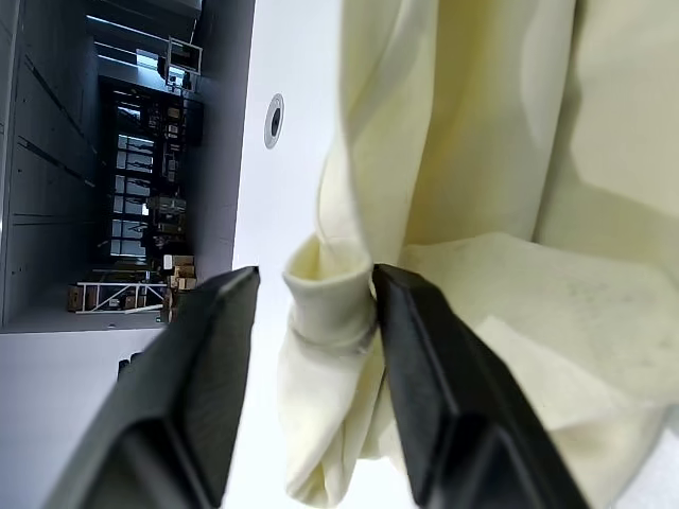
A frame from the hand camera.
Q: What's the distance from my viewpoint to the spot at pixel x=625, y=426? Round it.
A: 8 centimeters.
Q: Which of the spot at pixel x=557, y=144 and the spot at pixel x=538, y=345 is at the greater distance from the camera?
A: The spot at pixel x=557, y=144.
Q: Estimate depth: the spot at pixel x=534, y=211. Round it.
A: 11 centimeters.
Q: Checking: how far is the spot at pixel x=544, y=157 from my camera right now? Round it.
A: 11 centimeters.
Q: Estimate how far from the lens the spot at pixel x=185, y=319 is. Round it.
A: 7 centimeters.
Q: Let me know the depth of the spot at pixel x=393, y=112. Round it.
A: 9 centimeters.
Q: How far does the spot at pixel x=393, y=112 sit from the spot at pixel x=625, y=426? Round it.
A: 10 centimeters.
